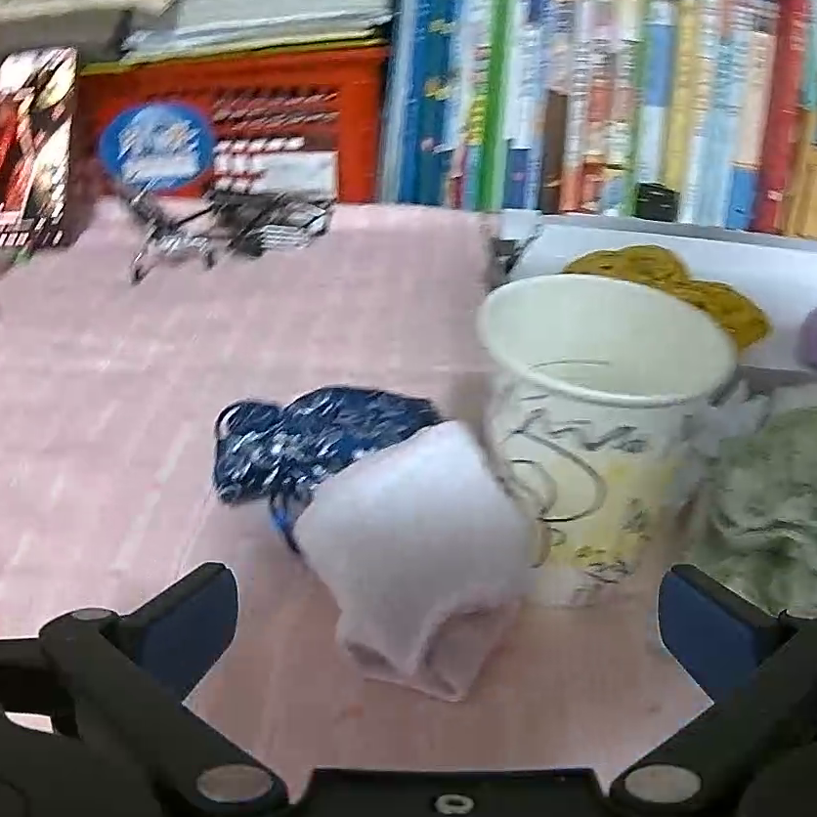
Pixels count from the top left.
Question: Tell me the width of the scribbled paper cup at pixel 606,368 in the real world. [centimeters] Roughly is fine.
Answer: Around 6 cm.

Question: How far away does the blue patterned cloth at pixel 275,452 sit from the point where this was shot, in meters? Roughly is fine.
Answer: Around 0.25 m.

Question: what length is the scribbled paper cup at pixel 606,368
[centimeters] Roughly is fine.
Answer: Around 10 cm.

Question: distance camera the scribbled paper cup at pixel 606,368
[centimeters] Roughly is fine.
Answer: Around 24 cm.

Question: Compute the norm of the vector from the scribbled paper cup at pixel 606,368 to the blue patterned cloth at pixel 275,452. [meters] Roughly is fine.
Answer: Around 0.12 m.

